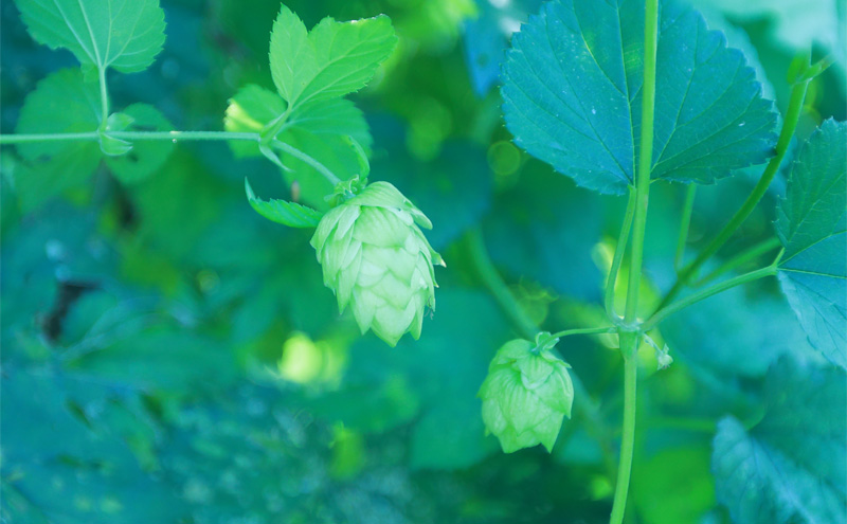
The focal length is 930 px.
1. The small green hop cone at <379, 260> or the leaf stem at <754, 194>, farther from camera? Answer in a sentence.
The leaf stem sits farther back.
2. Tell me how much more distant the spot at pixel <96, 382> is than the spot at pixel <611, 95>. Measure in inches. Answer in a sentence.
Depth difference is 4.2 in.
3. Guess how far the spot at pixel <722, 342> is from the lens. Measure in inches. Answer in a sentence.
The spot at pixel <722, 342> sits about 14.2 in away.
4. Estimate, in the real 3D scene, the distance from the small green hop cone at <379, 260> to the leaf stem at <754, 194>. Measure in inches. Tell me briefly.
4.2 in
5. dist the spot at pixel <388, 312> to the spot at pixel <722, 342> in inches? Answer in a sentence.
I'd say 7.8 in.
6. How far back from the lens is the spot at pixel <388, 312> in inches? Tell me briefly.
Close to 8.3 in.
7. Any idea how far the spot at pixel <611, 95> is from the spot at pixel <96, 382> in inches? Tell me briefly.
roughly 8.6 in
